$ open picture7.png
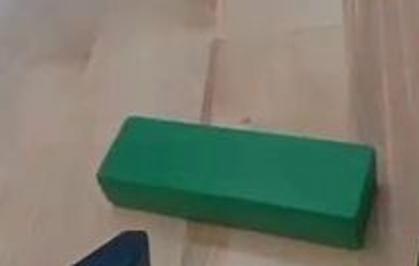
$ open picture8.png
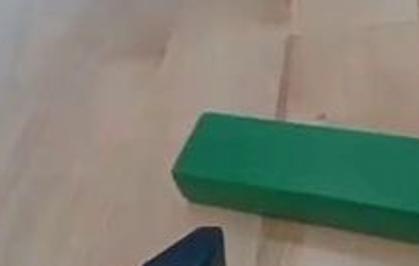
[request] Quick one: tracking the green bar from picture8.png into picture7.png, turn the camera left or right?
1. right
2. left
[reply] 2
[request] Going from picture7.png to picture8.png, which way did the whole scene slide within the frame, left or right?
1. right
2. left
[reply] 1
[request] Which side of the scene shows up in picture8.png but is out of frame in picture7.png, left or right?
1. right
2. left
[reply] 2
